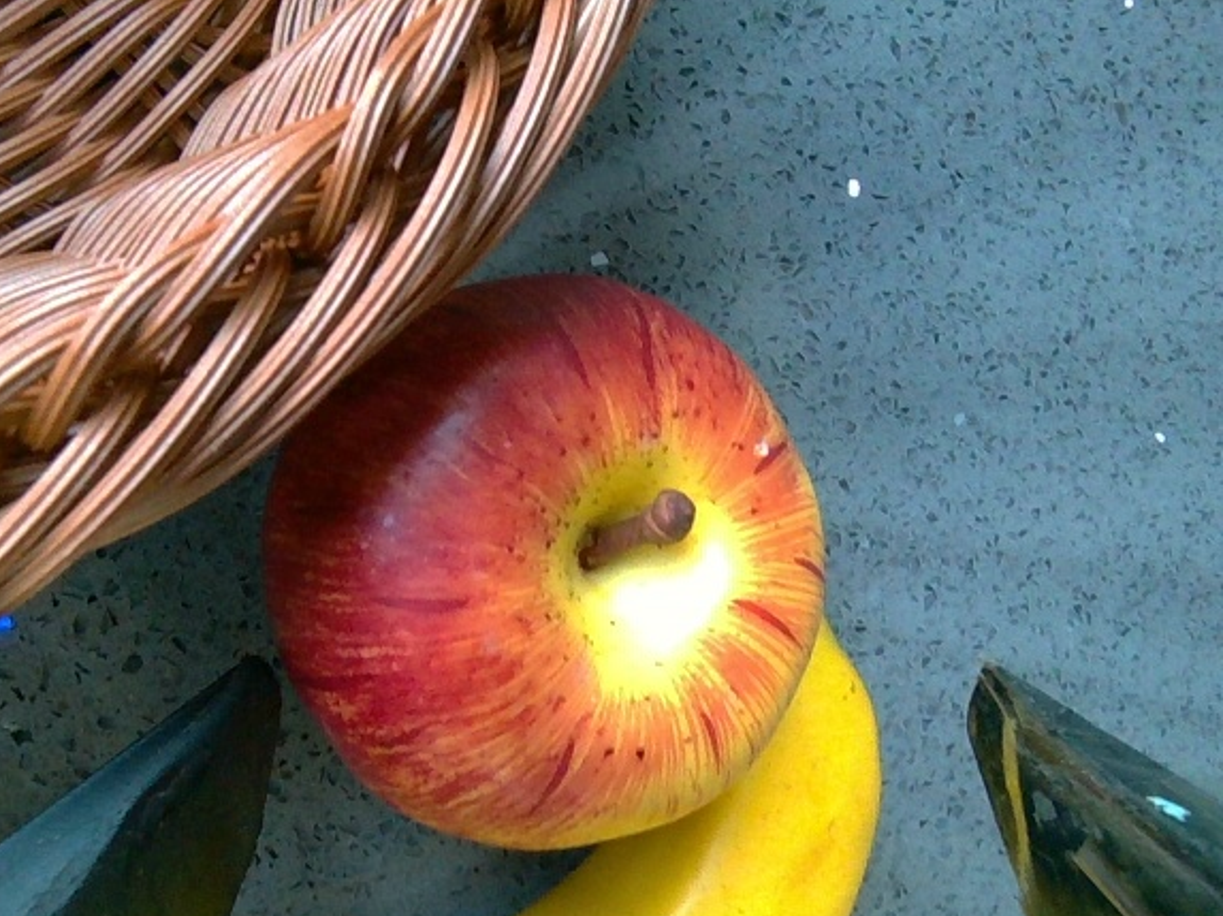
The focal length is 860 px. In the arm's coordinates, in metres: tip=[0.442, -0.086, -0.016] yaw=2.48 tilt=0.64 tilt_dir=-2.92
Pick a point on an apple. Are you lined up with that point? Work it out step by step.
Apple: pixel (541, 560)
Going straight down, the gripper lands at: (612, 687)
Gap right in the image ≈ -0.014 m
Gap up in the image ≈ 0.016 m
Image right, in the arm's axes = (cos(yaw), sin(yaw)) = (cos(2.48), sin(2.48)) = (-0.789, 0.614)
Image up, in the arm's axes = (-sin(yaw), cos(yaw)) = (-0.614, -0.789)
Move = gap right × image right + gap up × image up = -0.014 × (-0.789, 0.614) + 0.016 × (-0.614, -0.789) = (0.001, -0.021) m
Goal = tip + move = (0.442, -0.086) + (0.001, -0.021) = (0.443, -0.107) m
Distance to move = √(0.001² + (-0.021)²) = 0.021 m
Lined up (within 0.02 m)? 0.021 ≥ 0.02, so no
